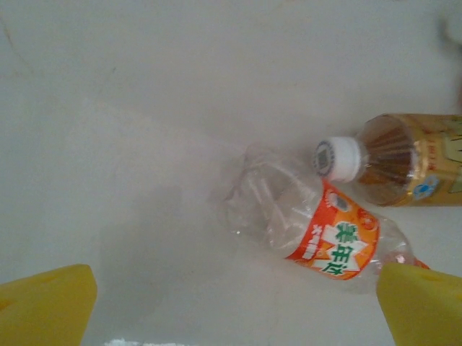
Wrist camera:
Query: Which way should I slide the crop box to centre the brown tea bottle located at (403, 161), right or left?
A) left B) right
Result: B
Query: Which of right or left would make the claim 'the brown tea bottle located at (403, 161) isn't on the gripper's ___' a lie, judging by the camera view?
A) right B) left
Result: A
